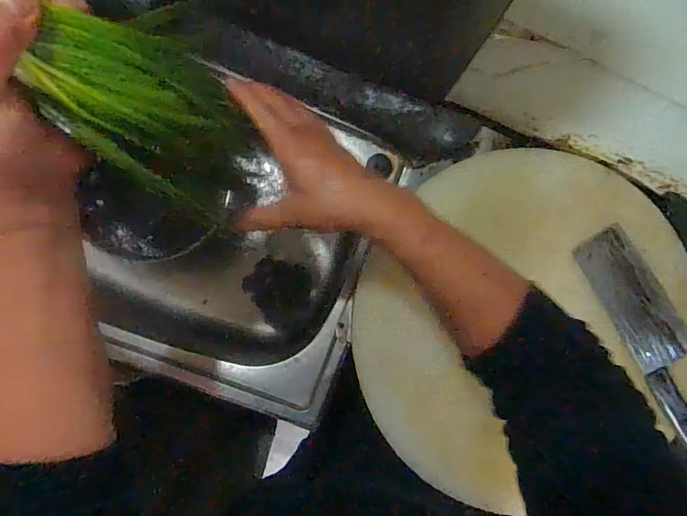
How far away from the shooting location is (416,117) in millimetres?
613

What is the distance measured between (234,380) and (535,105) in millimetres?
542

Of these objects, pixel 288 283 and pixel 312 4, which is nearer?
pixel 312 4

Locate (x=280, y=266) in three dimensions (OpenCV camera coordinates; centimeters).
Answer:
(-11.4, 1.5, 81.1)

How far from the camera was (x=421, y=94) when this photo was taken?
59.8 cm

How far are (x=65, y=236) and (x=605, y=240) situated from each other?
0.577m

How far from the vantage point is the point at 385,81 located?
608mm

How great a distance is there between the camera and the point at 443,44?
1.826 feet

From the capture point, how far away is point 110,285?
27.70 inches

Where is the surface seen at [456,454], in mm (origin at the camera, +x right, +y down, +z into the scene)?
(132, 227, 499)

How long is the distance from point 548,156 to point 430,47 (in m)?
0.208

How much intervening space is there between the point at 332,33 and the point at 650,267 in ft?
1.712

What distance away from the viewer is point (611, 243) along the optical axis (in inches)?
21.63

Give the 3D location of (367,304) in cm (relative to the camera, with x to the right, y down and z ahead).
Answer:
(3.0, 5.8, 54.3)

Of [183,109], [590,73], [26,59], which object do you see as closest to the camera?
[26,59]

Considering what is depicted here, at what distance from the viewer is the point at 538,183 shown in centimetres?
55.7

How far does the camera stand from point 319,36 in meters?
0.601

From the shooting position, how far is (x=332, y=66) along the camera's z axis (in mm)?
618

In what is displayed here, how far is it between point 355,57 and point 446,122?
0.154 metres

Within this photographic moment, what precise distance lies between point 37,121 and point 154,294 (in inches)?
21.39

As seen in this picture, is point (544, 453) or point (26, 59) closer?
point (26, 59)

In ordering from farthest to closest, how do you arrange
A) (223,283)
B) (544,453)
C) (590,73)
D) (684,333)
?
1. (223,283)
2. (684,333)
3. (590,73)
4. (544,453)

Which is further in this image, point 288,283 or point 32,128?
point 288,283
